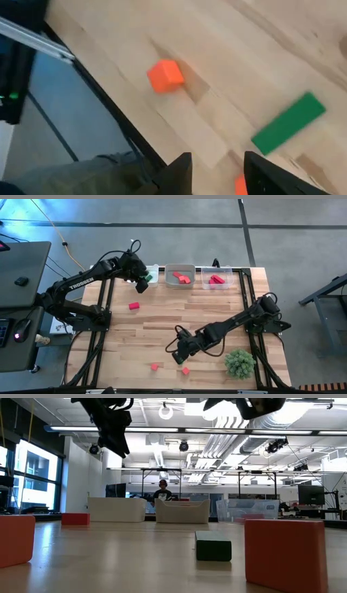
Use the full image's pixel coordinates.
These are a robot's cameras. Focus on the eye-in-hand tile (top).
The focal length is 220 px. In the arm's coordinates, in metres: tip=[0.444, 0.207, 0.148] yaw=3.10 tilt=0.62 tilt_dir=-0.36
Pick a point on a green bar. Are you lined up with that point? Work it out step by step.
Green bar: at (289, 122)
Going straight down, the gripper lands at: (287, 121)
Offset right in the image ≈ 0.001 m
Offset up in the image ≈ -0.001 m
Image right, in the arm's axes = (cos(yaw), sin(yaw)) = (cos(3.10), sin(3.10)) = (-0.999, 0.042)
Image up, in the arm's axes = (-sin(yaw), cos(yaw)) = (-0.042, -0.999)
Move = offset right × image right + offset up × image up = 0.001 × (-0.999, 0.042) + (-0.001) × (-0.042, -0.999) = (-0.001, 0.001) m
Target = tip + move = (0.444, 0.207) + (-0.001, 0.001) = (0.443, 0.208) m
Distance to move = √((-0.001)² + 0.001²) = 0.001 m
Lined up (within 0.02 m)? 0.001 < 0.02, so yes
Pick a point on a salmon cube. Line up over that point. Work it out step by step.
Salmon cube: at (165, 75)
Going straight down, the gripper lands at: (287, 121)
Offset right in the image ≈ -0.137 m
Offset up in the image ≈ 0.048 m
Image right, in the arm's axes = (cos(yaw), sin(yaw)) = (cos(3.10), sin(3.10)) = (-0.999, 0.042)
Image up, in the arm's axes = (-sin(yaw), cos(yaw)) = (-0.042, -0.999)
Move = offset right × image right + offset up × image up = -0.137 × (-0.999, 0.042) + 0.048 × (-0.042, -0.999) = (0.135, -0.054) m
Target = tip + move = (0.444, 0.207) + (0.135, -0.054) = (0.579, 0.153) m
Distance to move = √(0.135² + (-0.054)²) = 0.145 m
Lined up before moving (within 0.02 m)? 0.145 ≥ 0.02, so no
